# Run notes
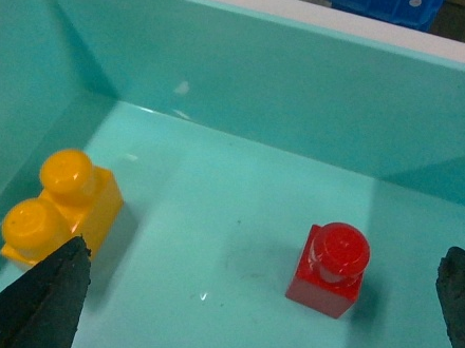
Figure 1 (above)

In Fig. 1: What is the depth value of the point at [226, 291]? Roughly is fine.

~241 mm.

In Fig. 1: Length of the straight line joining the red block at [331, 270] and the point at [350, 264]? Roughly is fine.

~9 mm.

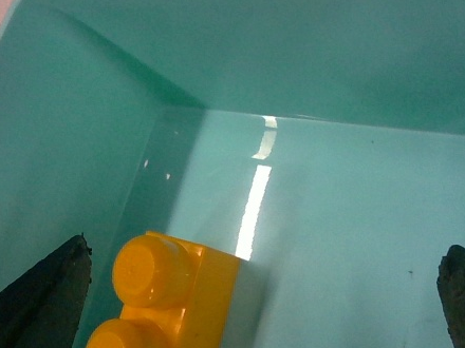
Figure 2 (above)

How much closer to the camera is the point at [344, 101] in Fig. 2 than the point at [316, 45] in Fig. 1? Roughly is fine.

34 mm.

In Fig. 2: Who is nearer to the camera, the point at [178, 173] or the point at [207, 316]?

The point at [207, 316].

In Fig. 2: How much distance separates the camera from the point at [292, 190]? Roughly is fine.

~202 mm.

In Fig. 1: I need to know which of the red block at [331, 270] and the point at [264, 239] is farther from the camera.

The point at [264, 239].

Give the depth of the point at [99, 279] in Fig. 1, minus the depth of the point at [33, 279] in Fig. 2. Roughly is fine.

161 mm.

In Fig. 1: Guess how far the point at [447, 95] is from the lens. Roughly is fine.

~215 mm.

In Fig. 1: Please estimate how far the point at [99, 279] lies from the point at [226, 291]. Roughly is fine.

~72 mm.

